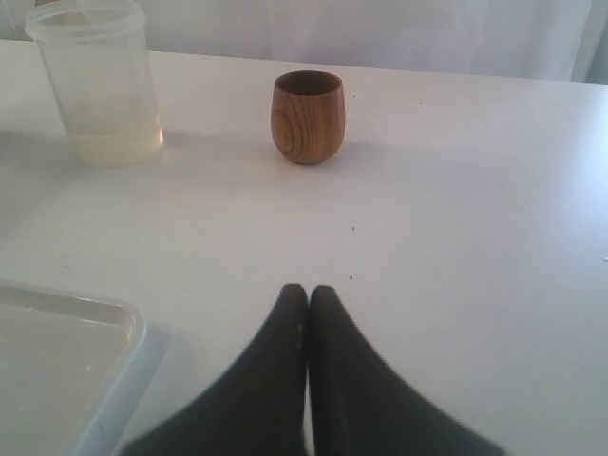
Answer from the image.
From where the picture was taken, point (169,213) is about 0.445 metres away.
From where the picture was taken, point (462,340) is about 0.320 metres away.
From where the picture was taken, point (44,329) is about 0.326 metres away.
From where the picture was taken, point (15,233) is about 0.423 metres away.
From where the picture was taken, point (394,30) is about 0.753 metres away.
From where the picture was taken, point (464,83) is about 0.695 metres away.
